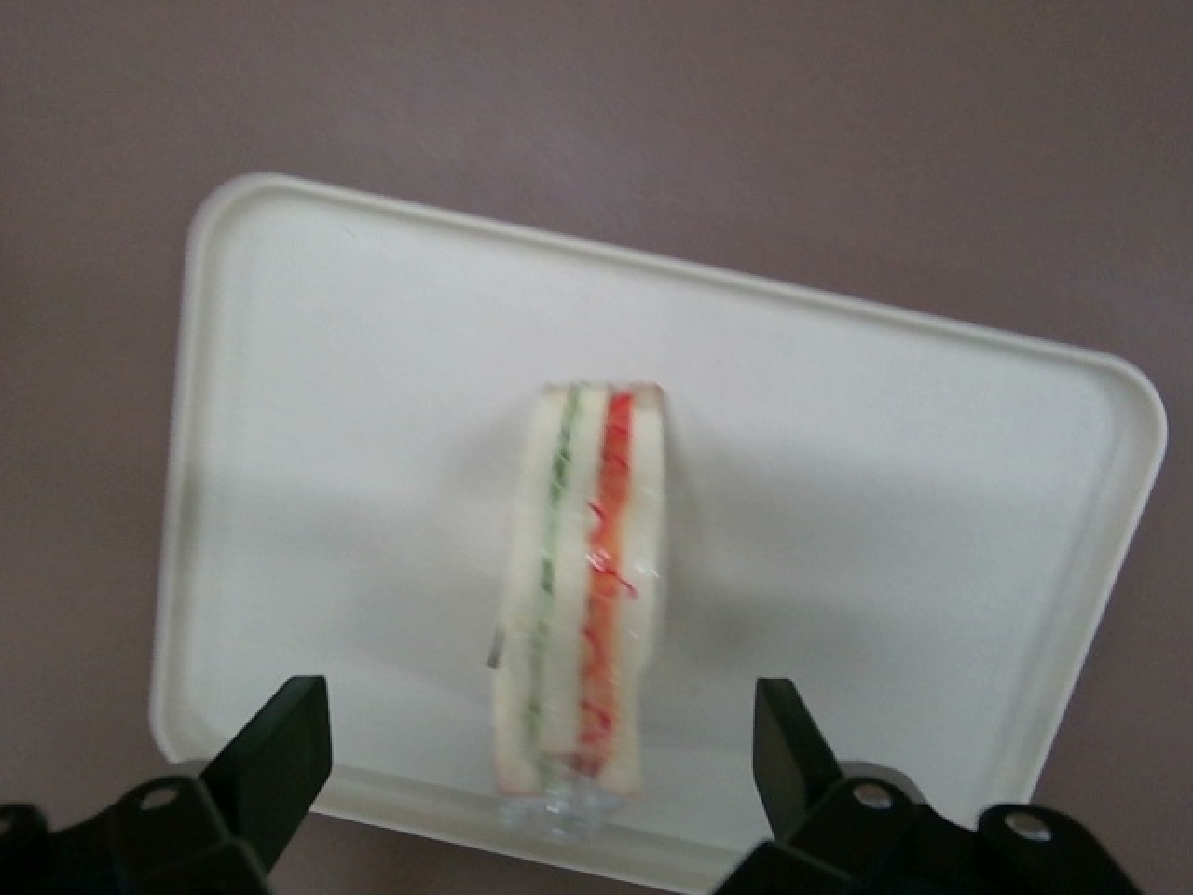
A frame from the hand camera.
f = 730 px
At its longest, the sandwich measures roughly 15 cm.
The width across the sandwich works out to 5 cm.
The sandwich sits 23 cm from the camera.
